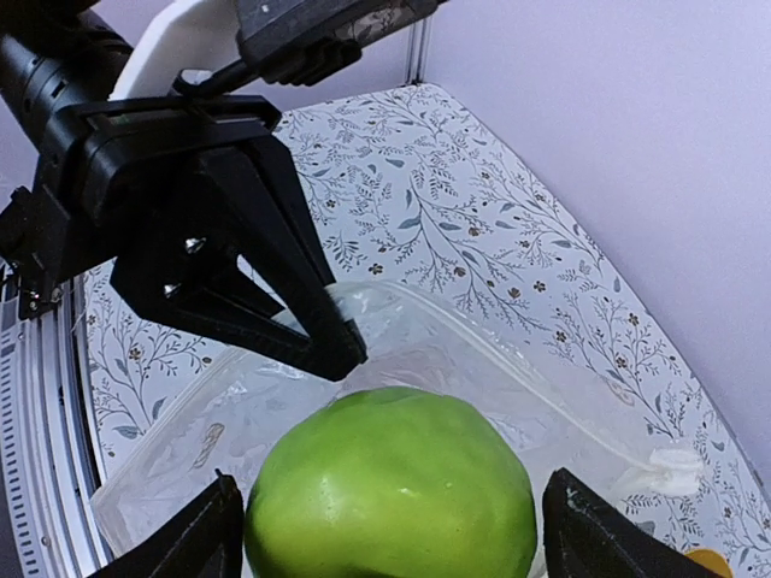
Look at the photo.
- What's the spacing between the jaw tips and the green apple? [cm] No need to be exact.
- 2 cm
